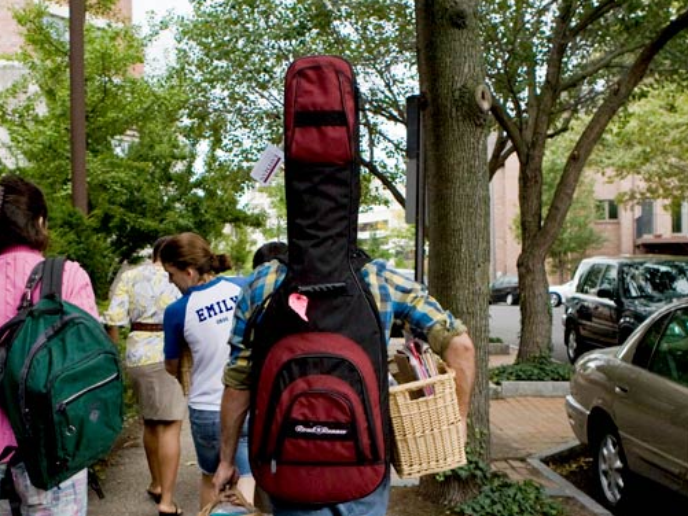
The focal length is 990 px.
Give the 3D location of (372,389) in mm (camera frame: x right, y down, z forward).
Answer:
(86, 394, 2953)

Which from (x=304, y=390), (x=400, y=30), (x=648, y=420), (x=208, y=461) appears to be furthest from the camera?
(x=400, y=30)

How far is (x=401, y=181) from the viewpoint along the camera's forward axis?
2202 cm

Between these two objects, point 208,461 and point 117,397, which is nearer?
point 117,397

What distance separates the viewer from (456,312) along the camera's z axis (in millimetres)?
6268

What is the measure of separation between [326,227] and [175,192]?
657 inches

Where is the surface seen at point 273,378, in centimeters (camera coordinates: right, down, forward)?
(-21, 36, 292)

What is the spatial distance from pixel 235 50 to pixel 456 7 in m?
13.4

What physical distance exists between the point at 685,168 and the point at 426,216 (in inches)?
1230

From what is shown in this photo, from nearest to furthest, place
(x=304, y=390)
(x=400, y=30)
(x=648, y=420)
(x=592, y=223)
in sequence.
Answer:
(x=304, y=390), (x=648, y=420), (x=400, y=30), (x=592, y=223)

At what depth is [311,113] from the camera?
305 cm

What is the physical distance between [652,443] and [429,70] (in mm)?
2763

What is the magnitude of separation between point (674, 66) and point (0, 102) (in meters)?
11.6

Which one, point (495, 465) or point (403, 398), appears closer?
point (403, 398)

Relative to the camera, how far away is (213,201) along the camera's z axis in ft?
64.7

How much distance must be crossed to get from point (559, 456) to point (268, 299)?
6.35 meters

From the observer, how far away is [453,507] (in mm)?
6075

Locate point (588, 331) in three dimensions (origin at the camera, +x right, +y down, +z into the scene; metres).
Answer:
(3.89, 1.19, 16.00)

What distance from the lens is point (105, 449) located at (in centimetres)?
295

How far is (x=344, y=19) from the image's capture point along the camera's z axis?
18.0 m

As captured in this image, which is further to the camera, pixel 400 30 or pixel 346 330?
pixel 400 30

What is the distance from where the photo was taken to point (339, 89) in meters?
3.06

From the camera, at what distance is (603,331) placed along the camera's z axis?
15.3 meters
